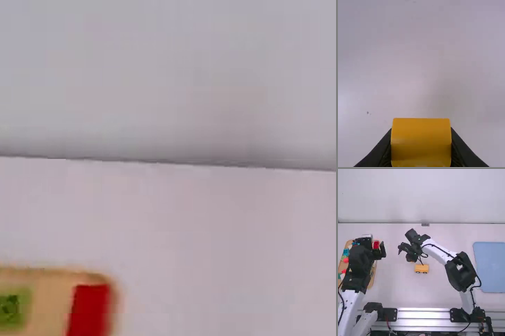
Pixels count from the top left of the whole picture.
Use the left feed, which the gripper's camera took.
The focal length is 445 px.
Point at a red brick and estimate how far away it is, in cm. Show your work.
Location: (87, 320)
Endpoints: (68, 319), (110, 323)
Size in the image = √((110 - 68)² + (323 - 319)²) = 42 px
Actual size ≈ 3.8 cm
Depth = focal length · actual size / size in the image = 445 · 3.8 / 42 = 40.3 cm
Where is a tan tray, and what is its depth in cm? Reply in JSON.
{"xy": [26, 272], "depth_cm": 45.5}
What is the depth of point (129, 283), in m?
0.453
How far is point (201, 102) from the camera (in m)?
0.531
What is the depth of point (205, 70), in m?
0.500
